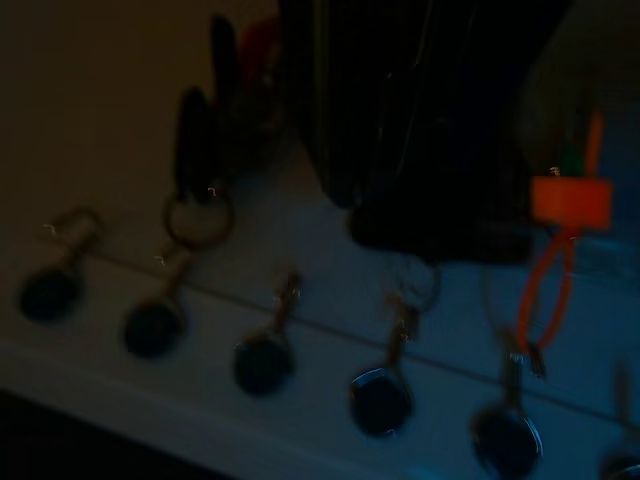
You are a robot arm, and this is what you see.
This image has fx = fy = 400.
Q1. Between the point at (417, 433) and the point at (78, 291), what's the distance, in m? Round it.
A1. Approx. 0.15 m

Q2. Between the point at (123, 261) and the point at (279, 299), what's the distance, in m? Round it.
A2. Approx. 0.07 m

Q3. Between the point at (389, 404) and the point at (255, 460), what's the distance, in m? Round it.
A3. Approx. 0.05 m

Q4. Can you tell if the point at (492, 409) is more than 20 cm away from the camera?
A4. No

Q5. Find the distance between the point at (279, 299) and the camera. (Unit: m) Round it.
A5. Approx. 0.16 m

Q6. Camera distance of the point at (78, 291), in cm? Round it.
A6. Approx. 17 cm

